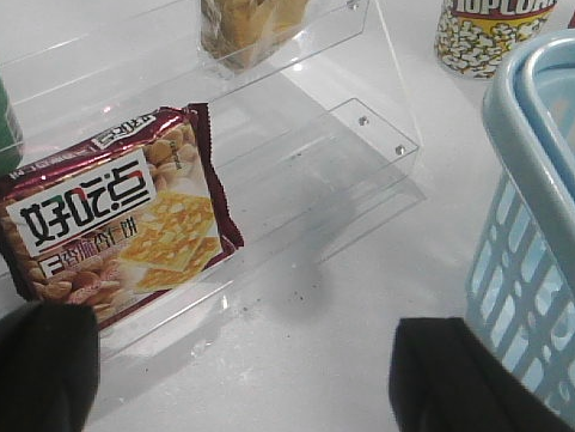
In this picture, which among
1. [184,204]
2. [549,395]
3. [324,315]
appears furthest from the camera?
[324,315]

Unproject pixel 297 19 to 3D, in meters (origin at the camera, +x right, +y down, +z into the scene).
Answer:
(0.006, -0.137, 0.411)

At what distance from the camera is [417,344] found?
101mm

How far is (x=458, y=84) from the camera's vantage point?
0.585 meters

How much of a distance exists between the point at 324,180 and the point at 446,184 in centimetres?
10.1

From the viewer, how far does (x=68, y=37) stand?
0.611 metres

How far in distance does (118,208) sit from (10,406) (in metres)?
0.267

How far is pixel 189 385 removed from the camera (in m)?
0.375

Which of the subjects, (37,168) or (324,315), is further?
(324,315)

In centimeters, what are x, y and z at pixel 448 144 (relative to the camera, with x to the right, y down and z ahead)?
(14.3, -6.4, 53.1)

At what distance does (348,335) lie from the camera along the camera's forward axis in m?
0.404

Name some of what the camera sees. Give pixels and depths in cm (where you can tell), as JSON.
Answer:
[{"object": "red-brown cracker packet", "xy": [110, 224], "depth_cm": 33.9}, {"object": "clear acrylic rack", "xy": [349, 110]}]

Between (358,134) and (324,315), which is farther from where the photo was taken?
(358,134)

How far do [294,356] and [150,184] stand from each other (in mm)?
149

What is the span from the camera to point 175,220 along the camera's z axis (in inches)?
14.55

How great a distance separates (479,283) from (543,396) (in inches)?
3.55

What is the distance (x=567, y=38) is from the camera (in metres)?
0.305

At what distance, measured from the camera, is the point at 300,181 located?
19.50 inches
